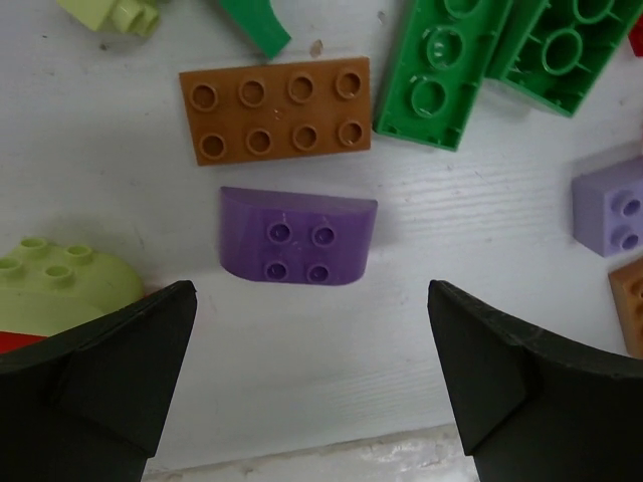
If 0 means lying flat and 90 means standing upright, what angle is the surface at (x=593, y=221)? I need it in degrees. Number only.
88
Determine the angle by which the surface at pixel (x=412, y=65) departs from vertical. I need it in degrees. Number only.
88
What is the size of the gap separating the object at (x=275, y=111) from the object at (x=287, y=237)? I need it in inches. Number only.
0.4
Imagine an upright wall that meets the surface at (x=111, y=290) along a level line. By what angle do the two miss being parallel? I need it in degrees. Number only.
4
